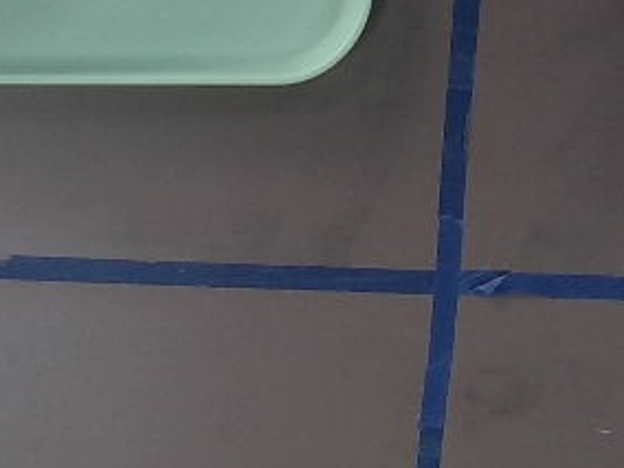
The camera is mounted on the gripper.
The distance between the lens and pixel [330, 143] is 397mm.
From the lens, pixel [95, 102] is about 390mm away.
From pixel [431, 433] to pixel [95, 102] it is 189mm.
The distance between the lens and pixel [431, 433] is 421mm.
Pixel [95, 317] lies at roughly 405mm from the camera.
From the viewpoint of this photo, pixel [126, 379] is 410mm away.
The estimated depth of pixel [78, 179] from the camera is 395mm.
